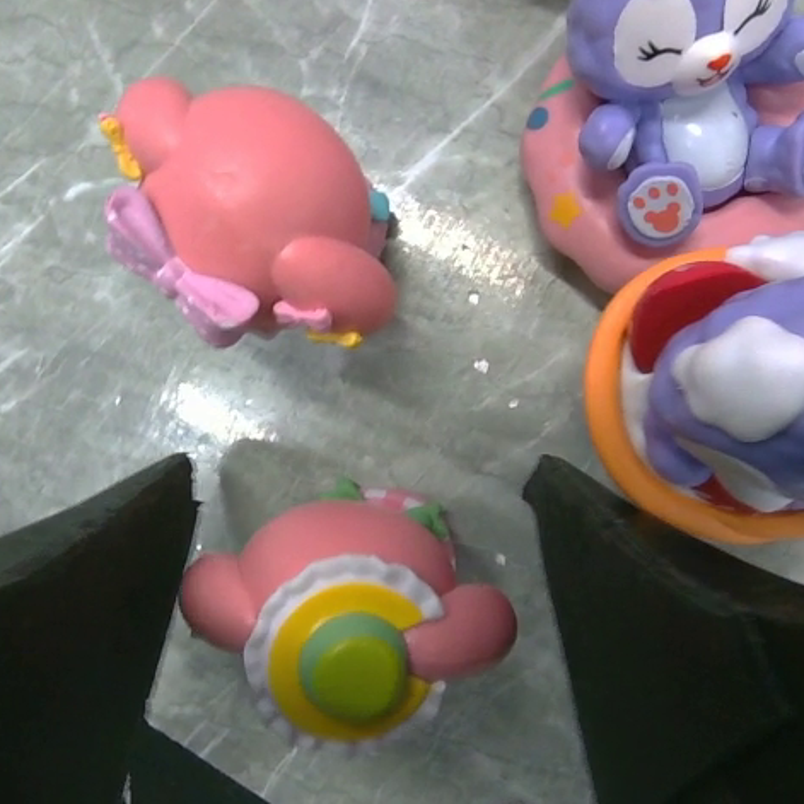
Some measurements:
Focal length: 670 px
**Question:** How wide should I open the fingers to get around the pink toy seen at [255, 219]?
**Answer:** Somewhere near 41 mm.

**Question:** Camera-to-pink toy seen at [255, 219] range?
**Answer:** The pink toy seen at [255, 219] sits about 106 mm away.

